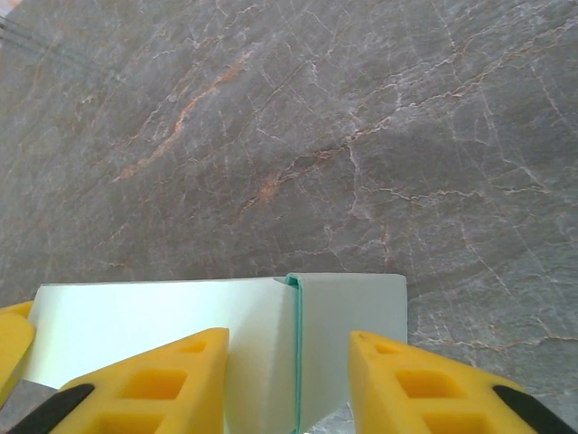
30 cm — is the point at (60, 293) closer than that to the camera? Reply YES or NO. YES
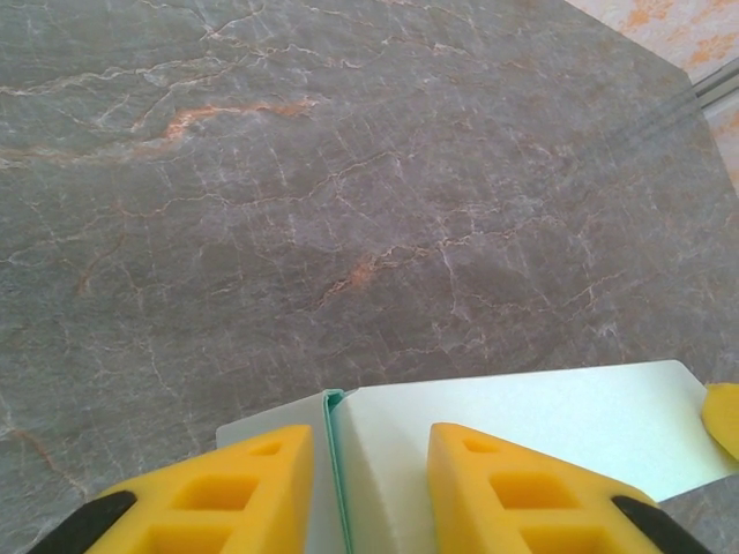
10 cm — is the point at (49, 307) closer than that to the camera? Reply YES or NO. NO
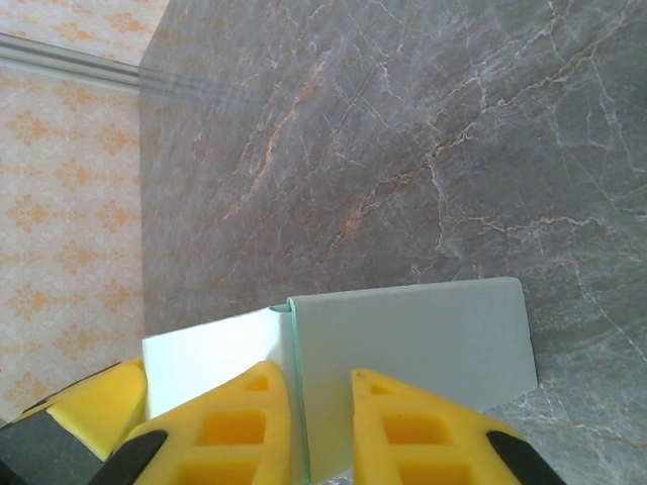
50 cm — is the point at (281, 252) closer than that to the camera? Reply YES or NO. YES
